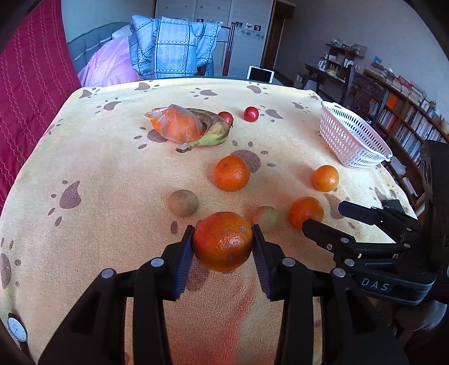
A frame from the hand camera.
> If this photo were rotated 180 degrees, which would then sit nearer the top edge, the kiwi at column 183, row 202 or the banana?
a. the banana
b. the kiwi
b. the kiwi
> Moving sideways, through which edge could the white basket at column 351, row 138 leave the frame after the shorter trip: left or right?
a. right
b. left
a. right
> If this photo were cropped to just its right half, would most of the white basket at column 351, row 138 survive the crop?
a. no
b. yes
b. yes
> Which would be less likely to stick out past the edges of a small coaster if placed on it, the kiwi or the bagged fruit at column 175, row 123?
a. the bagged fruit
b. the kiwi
b. the kiwi
